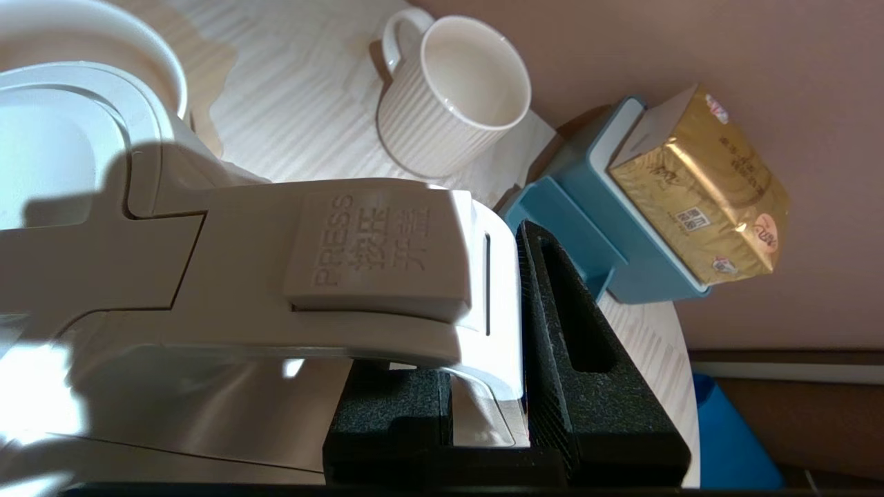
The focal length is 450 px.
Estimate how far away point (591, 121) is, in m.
0.434
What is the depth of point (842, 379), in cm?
62.5
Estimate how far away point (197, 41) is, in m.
0.300
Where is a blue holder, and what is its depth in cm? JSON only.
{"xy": [575, 202], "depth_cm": 38.3}
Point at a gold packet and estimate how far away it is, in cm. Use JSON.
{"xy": [692, 174], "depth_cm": 31.6}
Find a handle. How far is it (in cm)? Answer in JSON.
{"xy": [391, 43], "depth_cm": 34.3}
